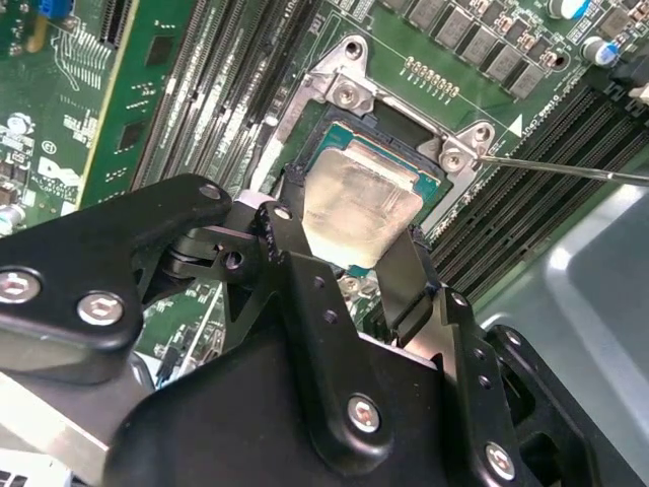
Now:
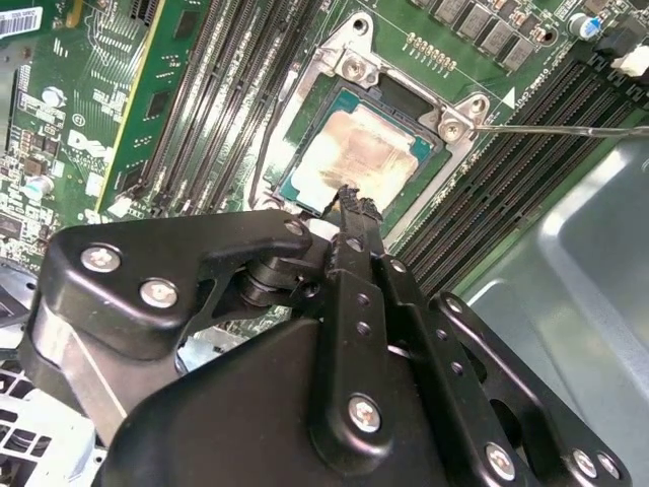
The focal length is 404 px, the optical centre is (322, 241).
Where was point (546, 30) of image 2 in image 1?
[557, 55]
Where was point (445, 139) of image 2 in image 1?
[446, 169]
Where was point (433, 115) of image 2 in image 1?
[433, 144]
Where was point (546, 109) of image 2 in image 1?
[555, 138]
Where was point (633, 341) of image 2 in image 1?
out of view
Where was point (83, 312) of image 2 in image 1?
moved
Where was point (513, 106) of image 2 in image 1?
[520, 134]
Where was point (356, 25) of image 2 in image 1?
[349, 49]
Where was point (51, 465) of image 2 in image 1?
out of view
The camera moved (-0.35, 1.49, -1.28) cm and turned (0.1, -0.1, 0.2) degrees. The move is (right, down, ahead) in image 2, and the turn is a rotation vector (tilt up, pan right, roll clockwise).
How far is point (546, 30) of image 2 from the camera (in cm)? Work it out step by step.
Match in image 1: (557, 55)
Lens distortion: small
Without the rotation = (557, 55) rotated by (-0.1, 0.1, -0.2) degrees = (557, 55)
Shift in y = 55 - 30 = 25 px
Pixels from centre = 55 - 241 = -186 px
Depth = (focal length · move down - pixels from centre · move ahead) / shift = (404 · 1.49 - (-186) · (-1.28)) / 25 = (601.96 - 238.08) / 25 = 363.88 / 25 = 14.6 cm
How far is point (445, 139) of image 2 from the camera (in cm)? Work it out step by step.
Match in image 1: (446, 169)
Lens distortion: small
Without the rotation = (446, 169) rotated by (-0.1, 0.1, -0.2) degrees = (446, 169)
Shift in y = 169 - 139 = 30 px
Pixels from centre = 169 - 241 = -72 px
Depth = (focal length · move down - pixels from centre · move ahead) / shift = (404 · 1.49 - (-72) · (-1.28)) / 30 = (601.96 - 92.16) / 30 = 509.8 / 30 = 17.0 cm
